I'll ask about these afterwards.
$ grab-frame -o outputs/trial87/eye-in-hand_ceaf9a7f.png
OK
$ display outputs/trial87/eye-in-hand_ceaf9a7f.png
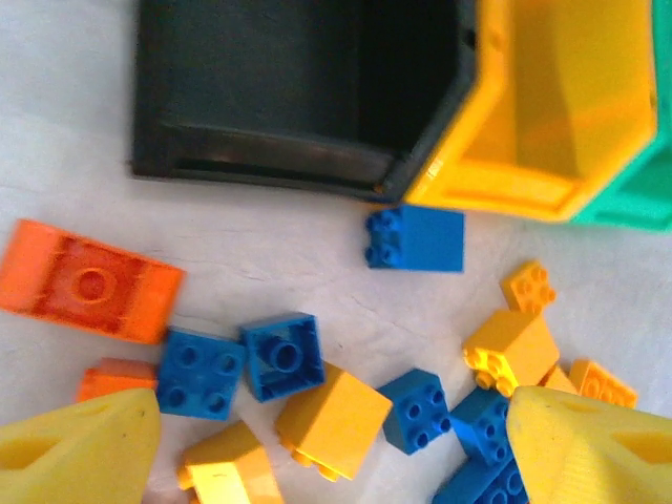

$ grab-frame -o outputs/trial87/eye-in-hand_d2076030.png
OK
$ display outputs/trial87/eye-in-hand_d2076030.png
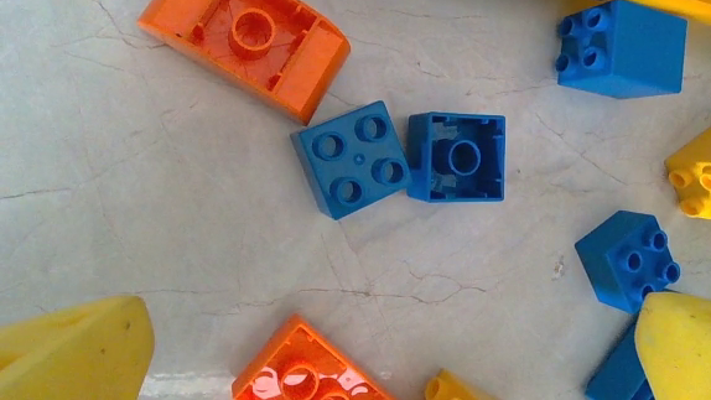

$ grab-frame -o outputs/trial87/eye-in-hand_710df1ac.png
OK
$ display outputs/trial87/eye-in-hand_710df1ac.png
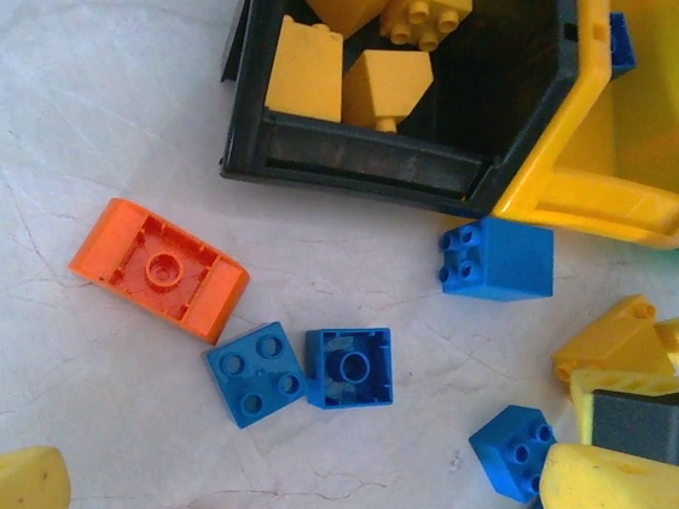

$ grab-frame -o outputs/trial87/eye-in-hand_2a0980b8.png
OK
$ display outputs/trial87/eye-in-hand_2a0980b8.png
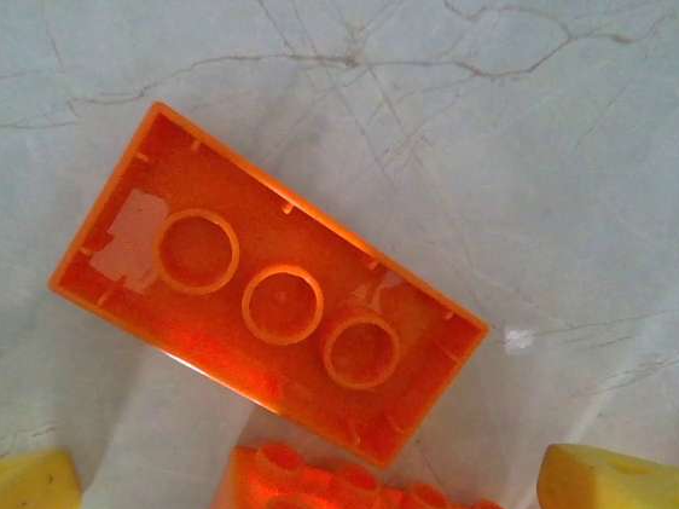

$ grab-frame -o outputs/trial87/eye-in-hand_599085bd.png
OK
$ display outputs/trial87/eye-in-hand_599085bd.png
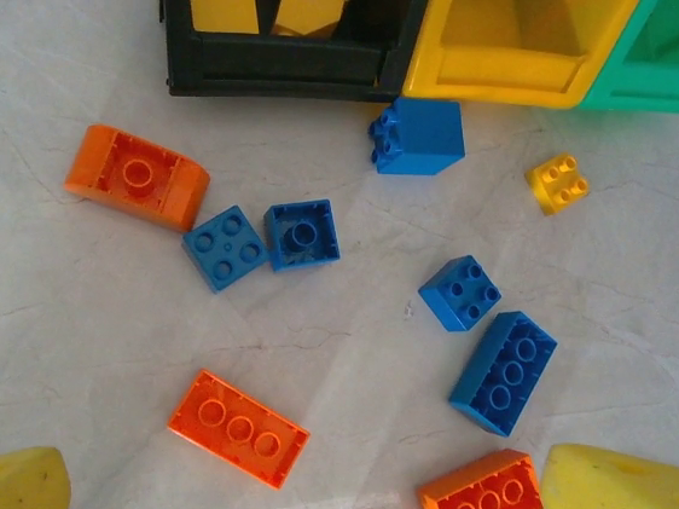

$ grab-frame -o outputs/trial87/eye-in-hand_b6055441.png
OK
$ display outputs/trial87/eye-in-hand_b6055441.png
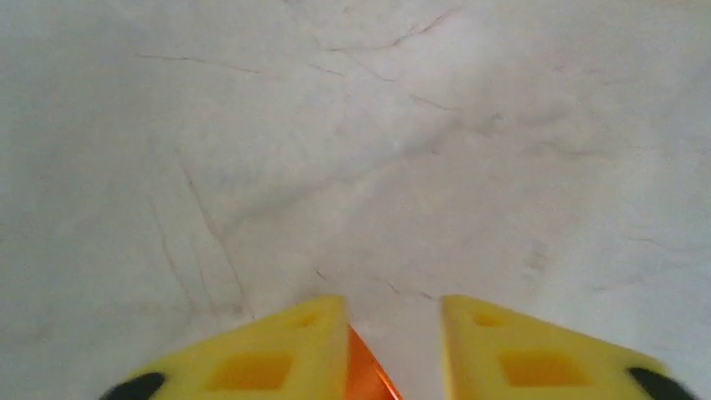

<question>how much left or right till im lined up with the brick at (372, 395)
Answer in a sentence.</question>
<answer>Relative to the jaws, the side-to-side position of the brick at (372, 395) is 0.4cm to the left.</answer>
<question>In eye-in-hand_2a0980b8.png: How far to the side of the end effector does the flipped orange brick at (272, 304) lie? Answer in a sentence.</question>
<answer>The off-center distance of the flipped orange brick at (272, 304) from the gripper centerline is 0.5cm to the left.</answer>
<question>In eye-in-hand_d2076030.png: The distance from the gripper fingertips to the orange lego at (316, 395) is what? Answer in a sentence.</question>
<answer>The straight-line distance between the gripper tips and the orange lego at (316, 395) is 9.4cm.</answer>
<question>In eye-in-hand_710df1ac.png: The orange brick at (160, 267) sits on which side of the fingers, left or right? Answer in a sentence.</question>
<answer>To bring the tool in line with the orange brick at (160, 267), nudge it left.</answer>
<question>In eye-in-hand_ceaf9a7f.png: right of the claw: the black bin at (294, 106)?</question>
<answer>no</answer>
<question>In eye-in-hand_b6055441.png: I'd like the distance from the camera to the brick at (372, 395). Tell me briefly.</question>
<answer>The brick at (372, 395) lies at roughly 10.1cm from the camera.</answer>
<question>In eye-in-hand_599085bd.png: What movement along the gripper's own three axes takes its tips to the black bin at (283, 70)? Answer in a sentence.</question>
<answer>In gripper coordinates, the offset from the fingertips to the black bin at (283, 70) is 0.8cm to the left, 6.8cm up and 18.6cm forward.</answer>
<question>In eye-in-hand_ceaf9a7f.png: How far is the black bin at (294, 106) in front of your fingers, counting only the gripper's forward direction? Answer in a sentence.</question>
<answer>The remaining forward travel before the fingers are even with the black bin at (294, 106) is 14.9cm.</answer>
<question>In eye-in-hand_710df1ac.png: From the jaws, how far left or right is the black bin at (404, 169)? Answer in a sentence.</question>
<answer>Measured left/right from the fingertips, the black bin at (404, 169) sits 4.2cm to the right.</answer>
